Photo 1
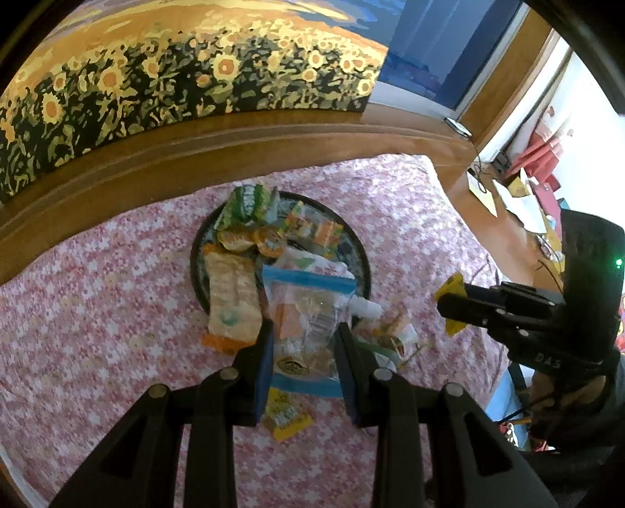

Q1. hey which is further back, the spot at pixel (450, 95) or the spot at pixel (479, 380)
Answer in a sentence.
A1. I'd go with the spot at pixel (450, 95).

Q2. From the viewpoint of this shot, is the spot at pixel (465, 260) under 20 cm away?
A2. no

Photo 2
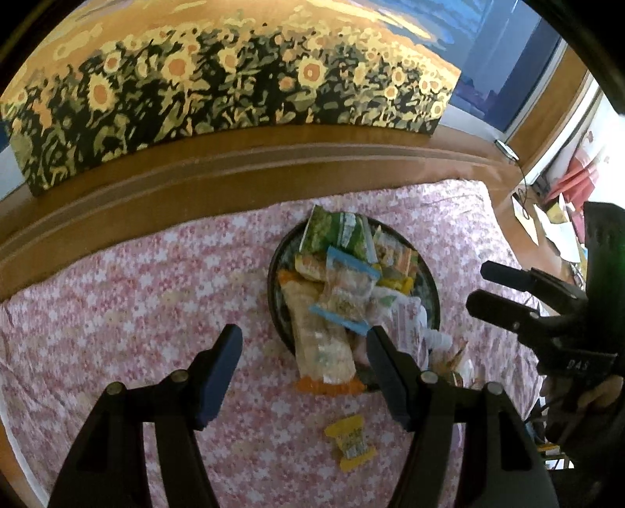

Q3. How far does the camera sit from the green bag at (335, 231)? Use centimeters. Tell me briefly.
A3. Depth: 20.1 cm.

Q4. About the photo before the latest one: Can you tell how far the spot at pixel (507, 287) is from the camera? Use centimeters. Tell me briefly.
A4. Looks like 15.3 cm.

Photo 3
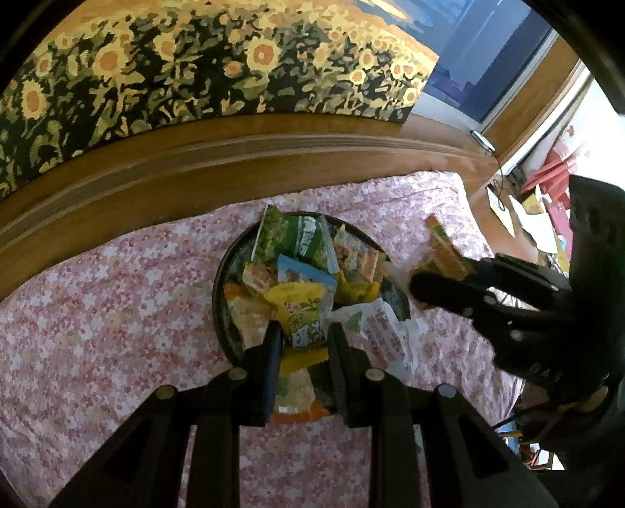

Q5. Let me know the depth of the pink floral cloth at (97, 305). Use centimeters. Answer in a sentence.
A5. It's about 13.1 cm away.

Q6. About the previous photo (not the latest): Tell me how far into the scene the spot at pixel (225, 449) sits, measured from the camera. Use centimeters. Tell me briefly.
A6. 13.2 cm from the camera.

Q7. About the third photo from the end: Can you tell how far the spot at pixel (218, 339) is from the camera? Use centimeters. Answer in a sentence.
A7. The depth is 14.7 cm.

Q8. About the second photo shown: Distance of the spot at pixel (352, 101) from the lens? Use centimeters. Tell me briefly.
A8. Estimated at 19.6 cm.

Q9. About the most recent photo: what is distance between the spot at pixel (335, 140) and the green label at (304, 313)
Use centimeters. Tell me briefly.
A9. Estimated: 16.3 cm.

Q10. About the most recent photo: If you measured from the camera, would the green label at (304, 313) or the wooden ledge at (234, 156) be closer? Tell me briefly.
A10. The green label, by the look of it.

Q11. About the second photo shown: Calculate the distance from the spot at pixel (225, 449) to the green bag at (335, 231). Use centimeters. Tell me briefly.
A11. Approximately 19.9 cm.

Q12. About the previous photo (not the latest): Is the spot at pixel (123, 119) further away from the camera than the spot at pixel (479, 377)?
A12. no

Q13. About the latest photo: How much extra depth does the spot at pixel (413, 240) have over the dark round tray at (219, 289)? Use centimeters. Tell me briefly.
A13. Something like 10.9 cm.

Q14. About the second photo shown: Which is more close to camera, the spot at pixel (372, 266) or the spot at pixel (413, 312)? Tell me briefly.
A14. Looks like the spot at pixel (413, 312).

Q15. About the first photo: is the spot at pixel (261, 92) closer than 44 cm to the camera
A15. yes

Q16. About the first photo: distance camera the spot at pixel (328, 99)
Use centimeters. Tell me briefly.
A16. Maybe 25.4 cm.

